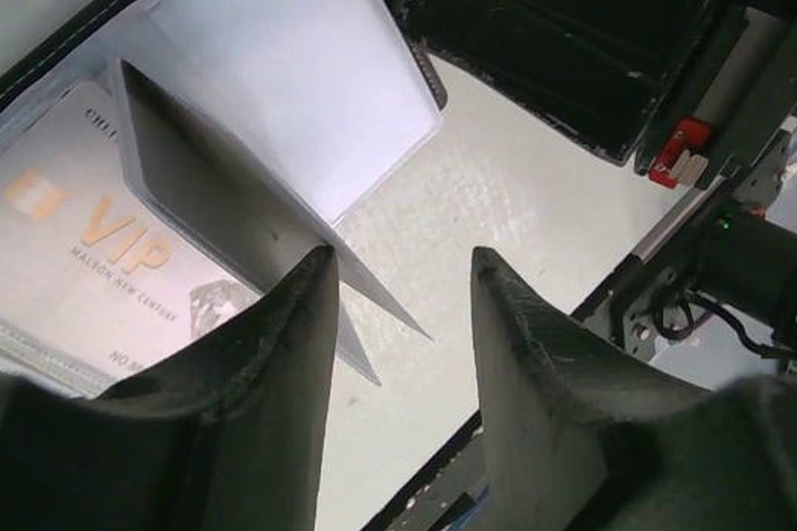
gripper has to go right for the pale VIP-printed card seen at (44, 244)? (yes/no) no
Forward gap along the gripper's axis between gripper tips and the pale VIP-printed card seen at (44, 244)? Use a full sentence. Depth-wise, along the approach, the pale VIP-printed card seen at (44, 244) lies in front of the fingers by 0.4 inches.
